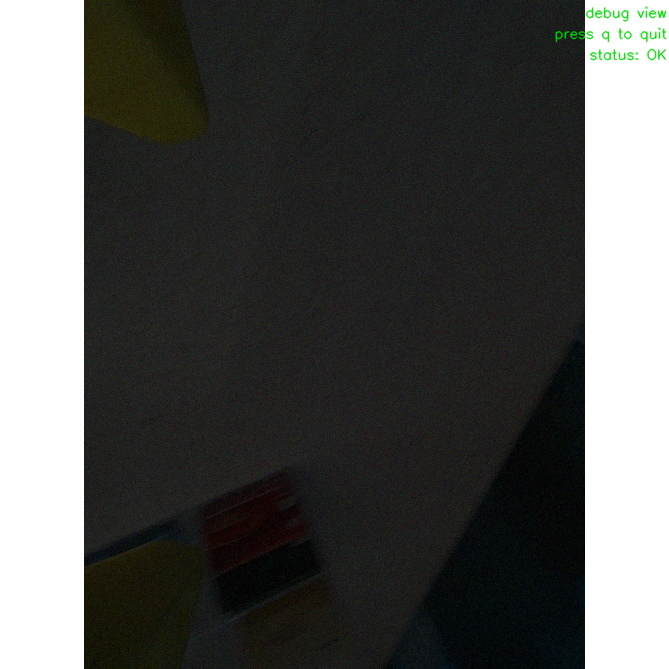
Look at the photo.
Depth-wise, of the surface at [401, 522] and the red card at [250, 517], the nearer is the red card at [250, 517].
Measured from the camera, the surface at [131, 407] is 296 mm away.
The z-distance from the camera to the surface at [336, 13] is 228 mm.
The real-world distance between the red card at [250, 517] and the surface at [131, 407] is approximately 147 mm.
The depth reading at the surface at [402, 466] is 453 mm.
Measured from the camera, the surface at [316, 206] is 277 mm away.
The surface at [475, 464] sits 508 mm from the camera.
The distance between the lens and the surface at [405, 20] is 243 mm.
